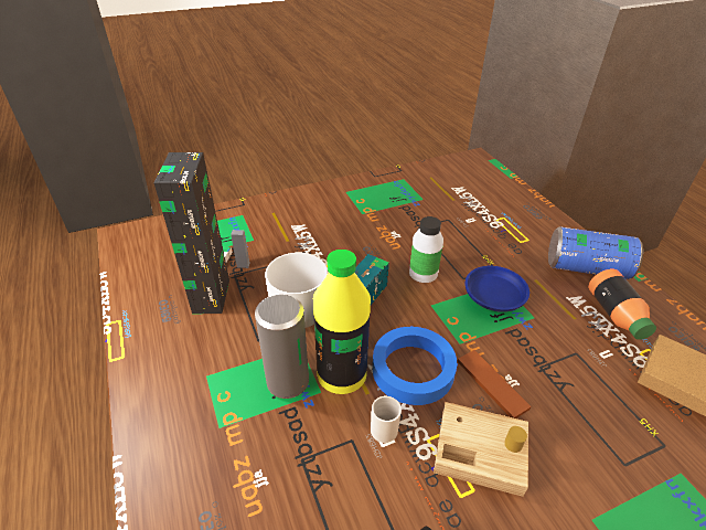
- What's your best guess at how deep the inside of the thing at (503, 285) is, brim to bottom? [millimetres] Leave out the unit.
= 12
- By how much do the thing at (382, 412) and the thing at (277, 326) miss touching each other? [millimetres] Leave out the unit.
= 93
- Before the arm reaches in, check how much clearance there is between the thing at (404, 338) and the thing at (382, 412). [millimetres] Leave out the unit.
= 27
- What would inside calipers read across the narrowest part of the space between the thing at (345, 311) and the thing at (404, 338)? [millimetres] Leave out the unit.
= 7
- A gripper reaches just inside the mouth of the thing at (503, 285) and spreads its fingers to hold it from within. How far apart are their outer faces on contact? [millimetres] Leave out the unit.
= 88
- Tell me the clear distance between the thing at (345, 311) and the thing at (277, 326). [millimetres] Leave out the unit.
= 11
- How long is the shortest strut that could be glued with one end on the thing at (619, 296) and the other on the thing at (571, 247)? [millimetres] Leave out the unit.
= 12
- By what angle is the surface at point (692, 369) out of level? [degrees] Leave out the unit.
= 0
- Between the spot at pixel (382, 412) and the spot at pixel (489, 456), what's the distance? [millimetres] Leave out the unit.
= 126
